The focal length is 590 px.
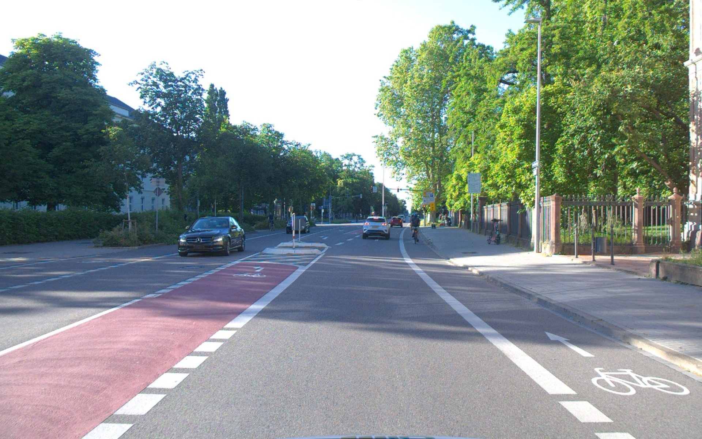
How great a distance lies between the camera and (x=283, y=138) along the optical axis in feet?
230

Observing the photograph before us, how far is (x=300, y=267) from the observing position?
1674 centimetres

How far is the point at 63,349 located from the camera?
6.46 metres

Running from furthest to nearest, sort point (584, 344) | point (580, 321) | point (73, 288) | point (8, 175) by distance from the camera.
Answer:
1. point (8, 175)
2. point (73, 288)
3. point (580, 321)
4. point (584, 344)

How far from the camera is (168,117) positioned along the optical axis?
116ft

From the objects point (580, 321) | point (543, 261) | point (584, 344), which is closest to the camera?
point (584, 344)

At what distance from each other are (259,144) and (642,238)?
130 ft

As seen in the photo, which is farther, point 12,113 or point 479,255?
point 12,113

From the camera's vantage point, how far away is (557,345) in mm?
6915

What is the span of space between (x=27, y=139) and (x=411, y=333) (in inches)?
1503

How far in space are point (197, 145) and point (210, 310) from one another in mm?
27443

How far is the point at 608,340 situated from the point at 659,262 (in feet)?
23.5

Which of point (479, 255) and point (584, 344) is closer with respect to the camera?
point (584, 344)

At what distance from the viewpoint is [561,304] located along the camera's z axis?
9834 mm

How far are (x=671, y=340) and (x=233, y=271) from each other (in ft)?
35.4

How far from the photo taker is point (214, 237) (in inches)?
863

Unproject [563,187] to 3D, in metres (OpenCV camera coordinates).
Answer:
(8.65, -1.15, 24.72)

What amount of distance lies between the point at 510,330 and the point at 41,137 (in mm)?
39046

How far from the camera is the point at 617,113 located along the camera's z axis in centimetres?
2045

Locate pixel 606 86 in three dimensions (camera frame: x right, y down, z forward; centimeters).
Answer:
(927, -457, 2194)

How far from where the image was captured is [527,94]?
29701mm

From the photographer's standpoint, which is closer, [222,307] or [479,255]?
[222,307]

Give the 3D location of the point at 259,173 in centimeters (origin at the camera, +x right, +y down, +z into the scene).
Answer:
(-886, -367, 5352)
